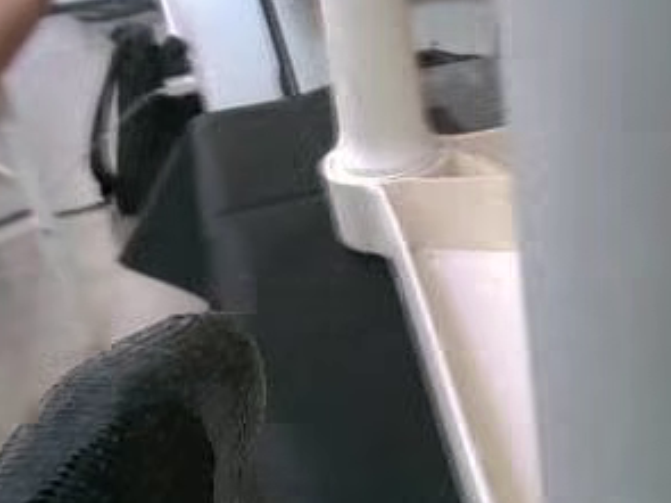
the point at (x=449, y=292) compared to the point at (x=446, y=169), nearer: The point at (x=449, y=292)
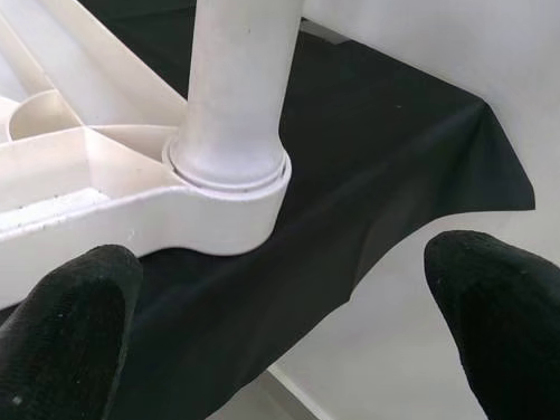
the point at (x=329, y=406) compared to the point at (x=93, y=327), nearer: The point at (x=93, y=327)
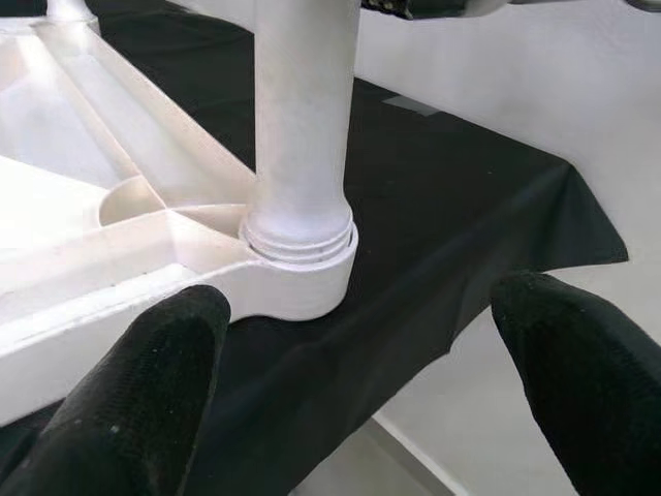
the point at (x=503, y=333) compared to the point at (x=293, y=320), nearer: The point at (x=503, y=333)
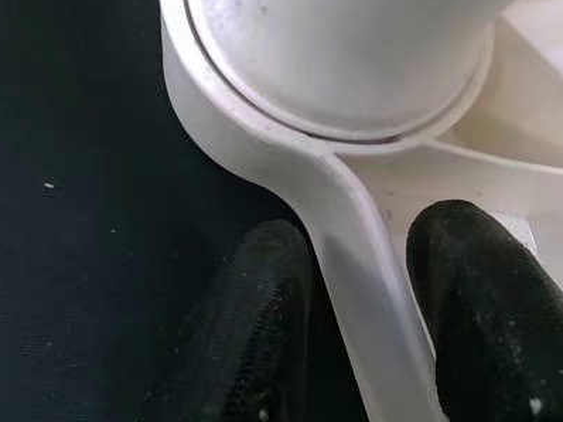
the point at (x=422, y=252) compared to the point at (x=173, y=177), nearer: The point at (x=422, y=252)
